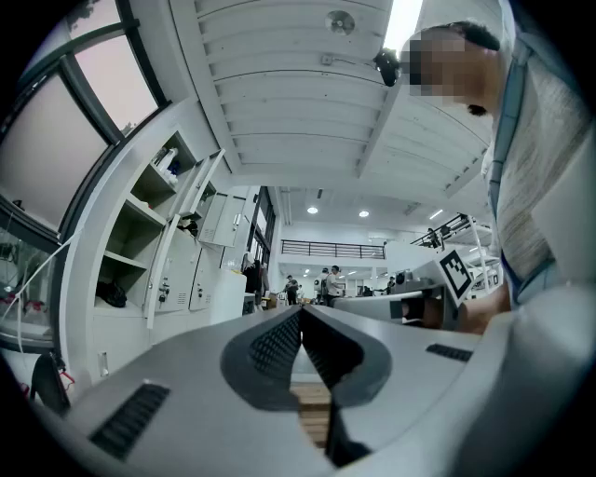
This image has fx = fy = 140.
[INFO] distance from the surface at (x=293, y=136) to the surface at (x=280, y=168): 0.53 m
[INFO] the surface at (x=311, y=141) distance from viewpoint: 1.59 m
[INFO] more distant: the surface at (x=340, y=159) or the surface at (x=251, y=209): the surface at (x=251, y=209)
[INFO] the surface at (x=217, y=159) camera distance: 0.61 m
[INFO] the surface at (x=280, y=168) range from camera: 1.97 m
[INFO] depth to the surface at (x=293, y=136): 1.55 m
